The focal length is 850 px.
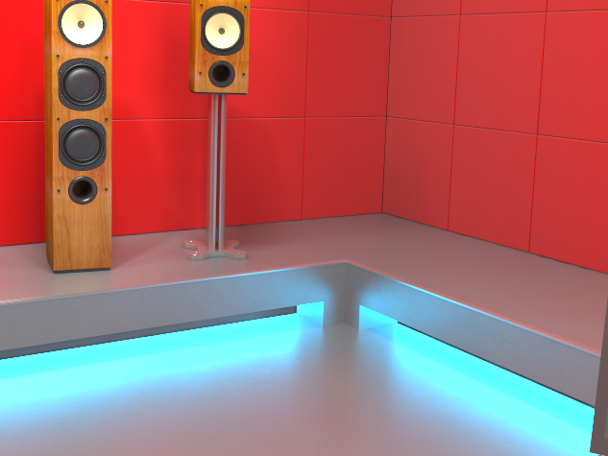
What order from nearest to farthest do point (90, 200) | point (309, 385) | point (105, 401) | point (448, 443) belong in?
point (448, 443)
point (105, 401)
point (309, 385)
point (90, 200)

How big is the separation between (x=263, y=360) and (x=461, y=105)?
5.30 ft

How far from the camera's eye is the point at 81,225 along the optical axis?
3.01 metres

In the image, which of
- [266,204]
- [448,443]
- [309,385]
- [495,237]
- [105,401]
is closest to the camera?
[448,443]

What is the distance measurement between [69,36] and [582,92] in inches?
76.4

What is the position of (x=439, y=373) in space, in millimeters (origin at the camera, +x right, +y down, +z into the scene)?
(454, 488, 2891)

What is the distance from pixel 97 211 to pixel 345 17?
1.71 metres

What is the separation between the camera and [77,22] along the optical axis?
2.89m

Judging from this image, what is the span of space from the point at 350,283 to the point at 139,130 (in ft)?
3.68

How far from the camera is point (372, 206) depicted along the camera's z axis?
173 inches

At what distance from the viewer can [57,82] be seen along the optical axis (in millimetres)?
2881

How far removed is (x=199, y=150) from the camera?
3.79m

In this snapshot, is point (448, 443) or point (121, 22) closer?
point (448, 443)

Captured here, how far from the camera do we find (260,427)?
243cm

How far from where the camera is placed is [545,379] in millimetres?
2551

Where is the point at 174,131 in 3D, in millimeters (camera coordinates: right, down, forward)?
(-568, -425, 3706)

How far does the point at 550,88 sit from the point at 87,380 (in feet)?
6.91

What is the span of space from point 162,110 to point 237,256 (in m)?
0.79

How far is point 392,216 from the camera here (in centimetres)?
434

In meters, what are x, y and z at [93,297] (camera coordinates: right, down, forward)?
(-0.69, 0.23, 2.81)

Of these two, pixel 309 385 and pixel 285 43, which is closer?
pixel 309 385

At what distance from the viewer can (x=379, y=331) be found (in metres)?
3.31

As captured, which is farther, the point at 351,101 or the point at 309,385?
the point at 351,101
